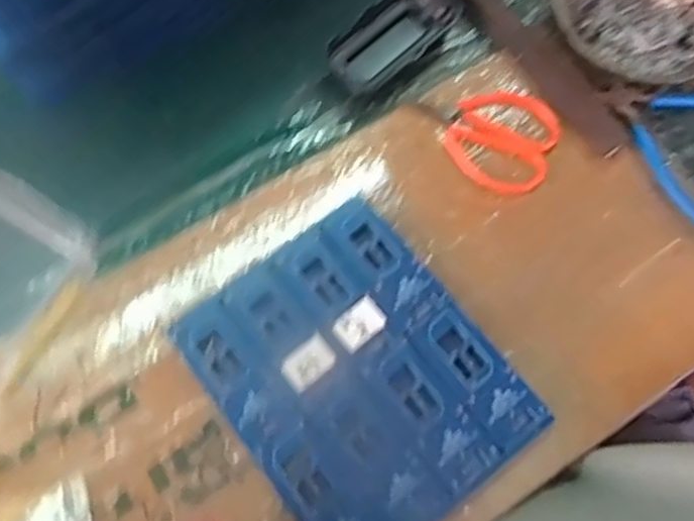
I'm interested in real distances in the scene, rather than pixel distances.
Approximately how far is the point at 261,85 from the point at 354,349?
9.40 inches

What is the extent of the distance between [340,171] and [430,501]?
232mm

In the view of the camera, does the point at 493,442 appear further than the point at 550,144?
No

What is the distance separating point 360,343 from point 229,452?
10.6 centimetres

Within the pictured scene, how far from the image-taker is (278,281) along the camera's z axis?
467 mm

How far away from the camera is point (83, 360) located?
0.459 metres

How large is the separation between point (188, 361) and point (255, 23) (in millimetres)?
271

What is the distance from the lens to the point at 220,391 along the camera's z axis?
1.468 ft

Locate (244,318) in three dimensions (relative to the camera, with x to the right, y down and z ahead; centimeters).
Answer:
(-6.7, 3.7, 46.1)

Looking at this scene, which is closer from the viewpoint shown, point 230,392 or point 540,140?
point 230,392

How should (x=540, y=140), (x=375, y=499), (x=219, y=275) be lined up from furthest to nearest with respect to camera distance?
(x=540, y=140)
(x=219, y=275)
(x=375, y=499)

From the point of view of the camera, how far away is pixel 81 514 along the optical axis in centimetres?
42.7

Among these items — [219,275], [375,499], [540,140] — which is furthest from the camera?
[540,140]

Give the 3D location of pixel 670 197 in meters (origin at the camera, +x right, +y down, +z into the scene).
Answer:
(0.227, -0.045, 0.526)

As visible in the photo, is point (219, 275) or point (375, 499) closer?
point (375, 499)

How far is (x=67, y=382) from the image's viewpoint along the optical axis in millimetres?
453

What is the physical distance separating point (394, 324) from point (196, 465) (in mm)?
152

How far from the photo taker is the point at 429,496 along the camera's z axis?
0.437 m

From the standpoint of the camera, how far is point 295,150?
0.530 m

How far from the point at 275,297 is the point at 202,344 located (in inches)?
2.20

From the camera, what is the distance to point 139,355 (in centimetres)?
46.2

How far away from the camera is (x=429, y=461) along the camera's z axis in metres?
0.444

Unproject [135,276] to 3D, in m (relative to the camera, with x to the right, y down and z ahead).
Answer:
(-0.145, 0.011, 0.481)
